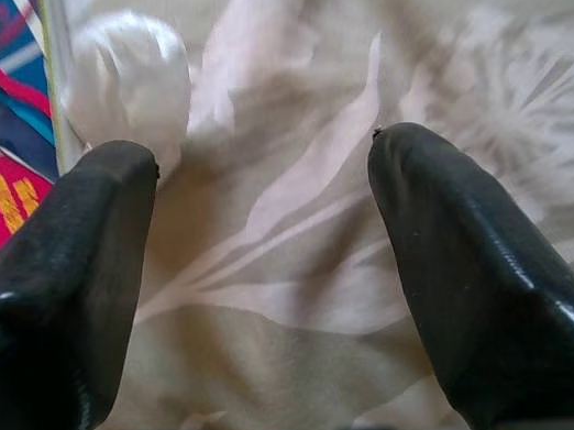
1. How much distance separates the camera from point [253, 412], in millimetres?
117mm or so.
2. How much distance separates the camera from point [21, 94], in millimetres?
131mm or so.
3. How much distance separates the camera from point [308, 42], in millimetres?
124mm or so.
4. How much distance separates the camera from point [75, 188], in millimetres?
65mm or so.
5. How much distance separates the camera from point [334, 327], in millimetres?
114mm or so.
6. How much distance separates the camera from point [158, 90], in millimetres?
116mm or so.
